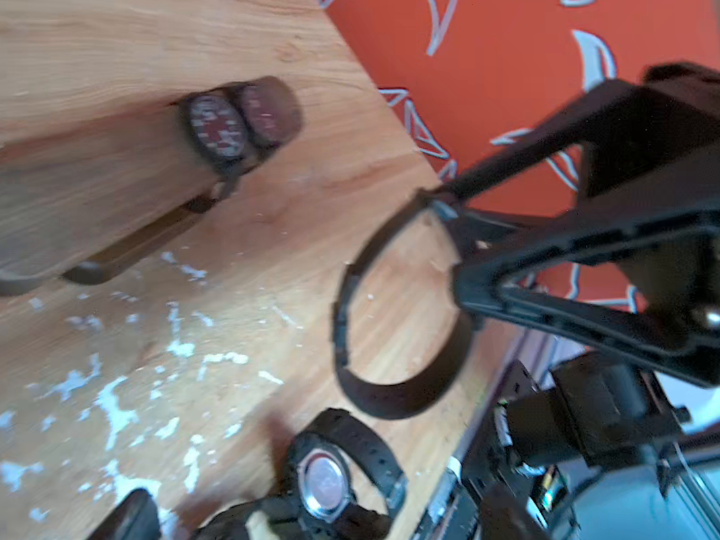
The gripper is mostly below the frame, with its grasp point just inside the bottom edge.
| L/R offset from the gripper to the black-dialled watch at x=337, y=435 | 0.012 meters right |
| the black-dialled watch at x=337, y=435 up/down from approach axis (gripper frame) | 0.115 meters down |
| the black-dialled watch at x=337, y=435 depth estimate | 0.257 meters |
